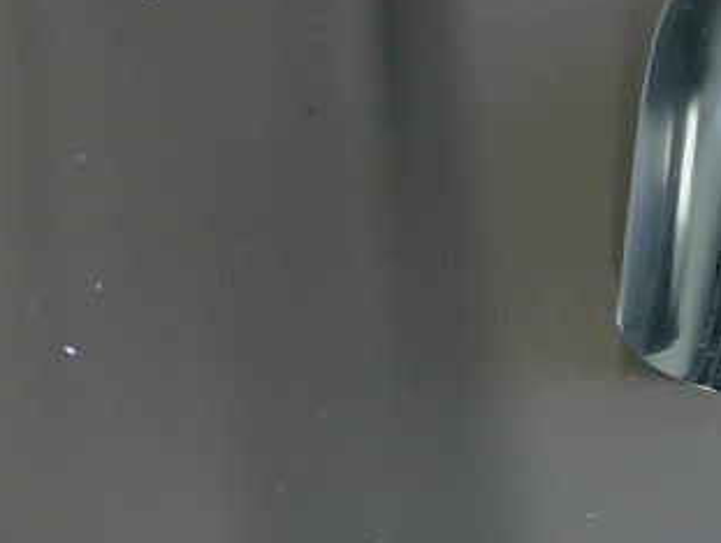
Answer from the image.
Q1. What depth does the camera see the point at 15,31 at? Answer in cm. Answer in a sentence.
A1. It's roughly 36.7 centimetres from the lens.

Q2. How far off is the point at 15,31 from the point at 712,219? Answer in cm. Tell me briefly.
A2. Just about 23.4 centimetres.

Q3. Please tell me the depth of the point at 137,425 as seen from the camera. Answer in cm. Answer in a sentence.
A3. It's roughly 36.4 centimetres from the lens.

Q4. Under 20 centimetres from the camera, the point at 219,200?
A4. no

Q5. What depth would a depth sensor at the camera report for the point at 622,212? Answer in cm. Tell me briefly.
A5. 32.9 centimetres or so.

